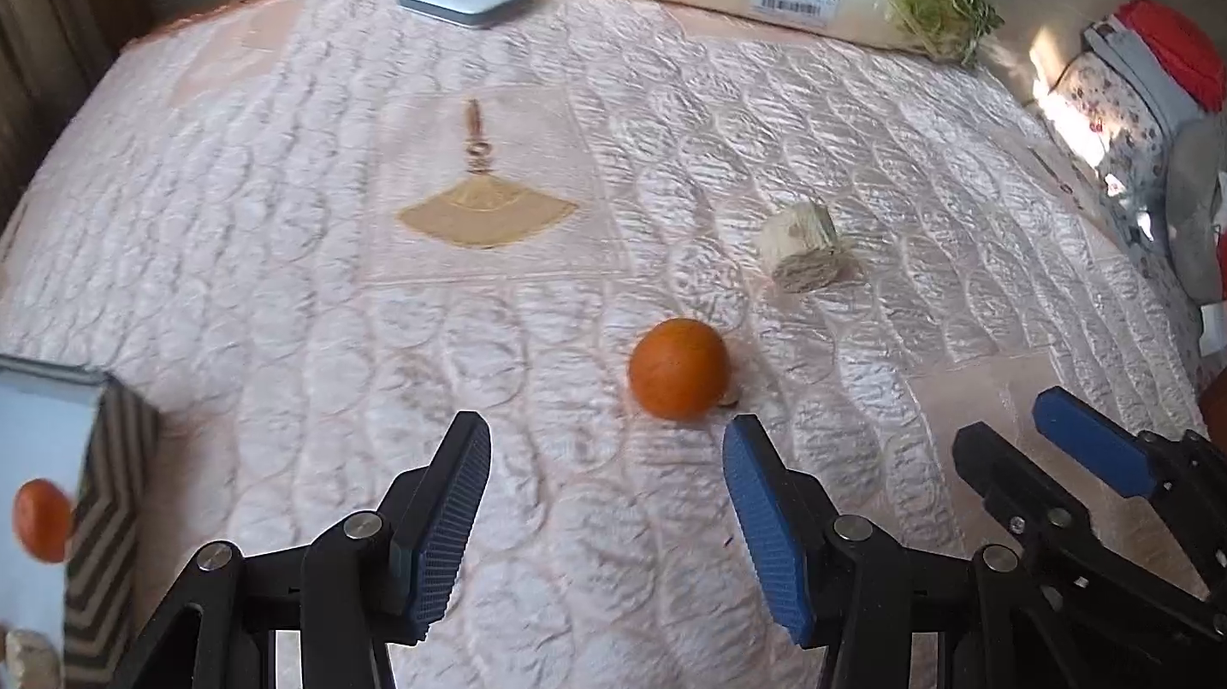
Not the length, the width: how wide is the orange near (679, 365)?
30 mm
